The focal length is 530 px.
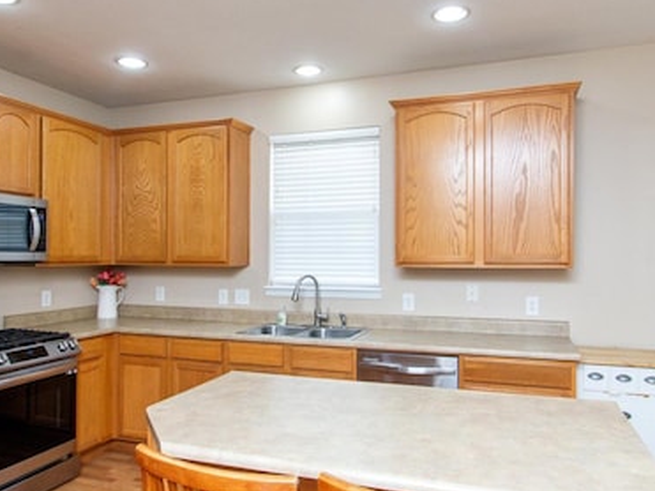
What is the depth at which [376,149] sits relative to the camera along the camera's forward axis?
3840 millimetres

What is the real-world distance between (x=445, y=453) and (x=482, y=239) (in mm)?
2061

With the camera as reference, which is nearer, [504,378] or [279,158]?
[504,378]

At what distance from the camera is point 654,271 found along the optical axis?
128 inches

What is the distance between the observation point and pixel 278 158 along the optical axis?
4.12m

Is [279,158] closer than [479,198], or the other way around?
[479,198]

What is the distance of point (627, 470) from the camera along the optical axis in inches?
50.5

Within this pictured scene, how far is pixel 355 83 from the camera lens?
152 inches

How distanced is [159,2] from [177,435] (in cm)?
210

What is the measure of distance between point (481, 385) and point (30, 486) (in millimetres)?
2586

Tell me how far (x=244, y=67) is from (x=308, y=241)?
133 cm

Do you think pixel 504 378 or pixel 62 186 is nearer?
pixel 504 378

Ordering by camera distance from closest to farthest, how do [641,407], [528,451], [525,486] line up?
1. [525,486]
2. [528,451]
3. [641,407]

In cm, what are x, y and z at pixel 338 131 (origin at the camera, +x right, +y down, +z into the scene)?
(8, -85, 391)

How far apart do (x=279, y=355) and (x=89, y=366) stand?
51.4 inches

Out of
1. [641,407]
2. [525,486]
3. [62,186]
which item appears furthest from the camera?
[62,186]

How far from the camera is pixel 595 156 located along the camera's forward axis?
3321 mm

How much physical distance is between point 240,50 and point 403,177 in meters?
1.29

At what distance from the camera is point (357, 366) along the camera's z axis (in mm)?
3220

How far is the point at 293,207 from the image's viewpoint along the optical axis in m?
4.09

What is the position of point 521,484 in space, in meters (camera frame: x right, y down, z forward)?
(0.43, 0.52, 1.20)

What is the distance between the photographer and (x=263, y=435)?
1496mm

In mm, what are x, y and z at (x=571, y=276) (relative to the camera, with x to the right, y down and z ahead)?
(1525, 188, 3379)
